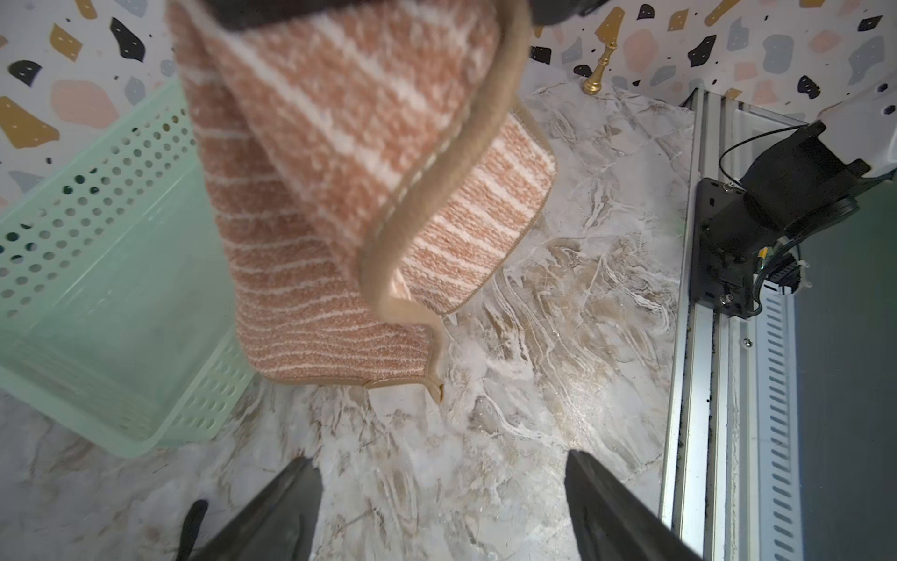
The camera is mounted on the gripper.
(1) How far must I push the gripper forward so the fingertips line up with the basket @ <72, 219>? Roughly is fine.
Solution: 246mm
(2) Gripper-to-basket @ <72, 219> alignment offset, please. Roughly is fine.
Solution: 372mm to the left; 4mm up
